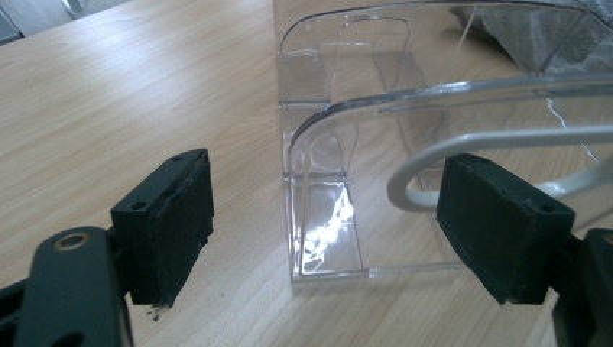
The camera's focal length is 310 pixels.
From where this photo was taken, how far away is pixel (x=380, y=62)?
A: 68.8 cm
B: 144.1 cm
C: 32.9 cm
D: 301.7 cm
C: 32.9 cm
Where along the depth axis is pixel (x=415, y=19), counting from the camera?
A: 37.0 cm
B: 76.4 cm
A: 37.0 cm
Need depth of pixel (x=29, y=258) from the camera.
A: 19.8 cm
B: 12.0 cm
A: 19.8 cm
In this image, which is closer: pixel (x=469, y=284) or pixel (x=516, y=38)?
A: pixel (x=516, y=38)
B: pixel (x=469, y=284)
B: pixel (x=469, y=284)
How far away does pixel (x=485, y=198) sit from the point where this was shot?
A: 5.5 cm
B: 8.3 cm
B: 8.3 cm
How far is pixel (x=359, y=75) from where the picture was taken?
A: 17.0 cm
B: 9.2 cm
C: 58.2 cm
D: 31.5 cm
D: 31.5 cm
